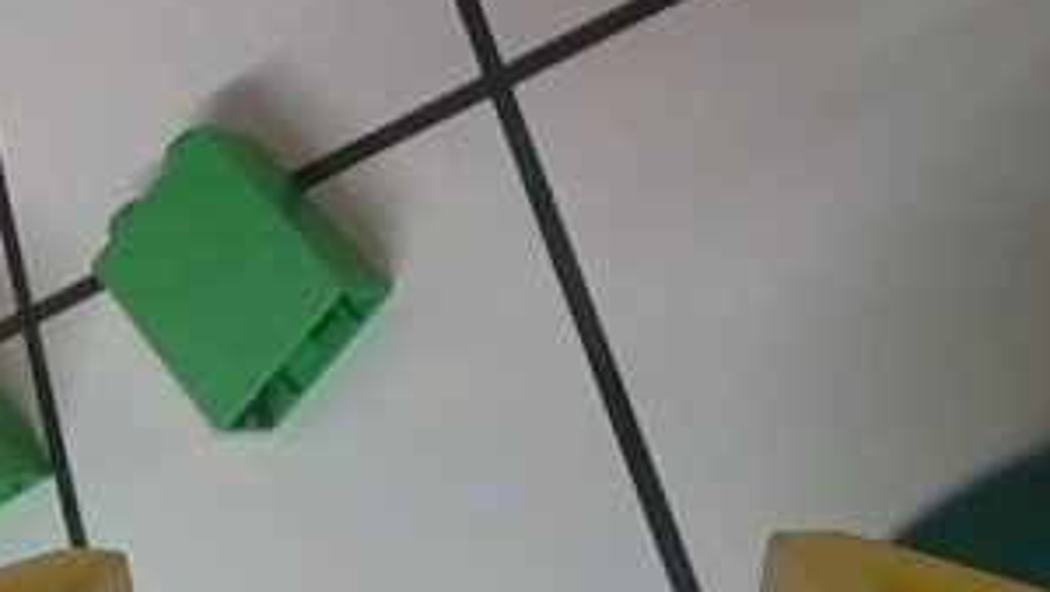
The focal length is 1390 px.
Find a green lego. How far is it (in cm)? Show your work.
Position in the image: (239, 274)
Edges: (147, 190), (320, 373)
Apparent size = √((320 - 147)² + (373 - 190)²) = 252 px
True size ≈ 4.1 cm
Distance = focal length · true size / apparent size = 1390 · 4.1 / 252 = 22.6 cm
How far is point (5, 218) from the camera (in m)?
0.258
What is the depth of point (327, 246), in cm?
21.5
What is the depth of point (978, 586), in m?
0.080
